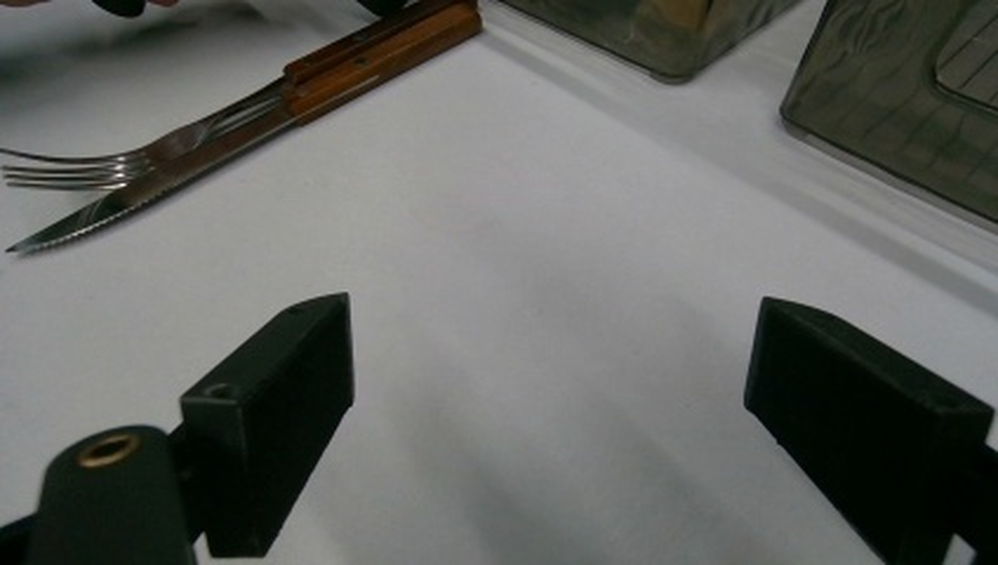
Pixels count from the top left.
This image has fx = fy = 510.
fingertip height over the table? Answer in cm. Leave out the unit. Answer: 3.0
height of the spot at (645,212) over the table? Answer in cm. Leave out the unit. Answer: 0.0
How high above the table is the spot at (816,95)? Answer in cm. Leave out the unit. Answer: 1.6
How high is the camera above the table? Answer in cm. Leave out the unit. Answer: 12.5
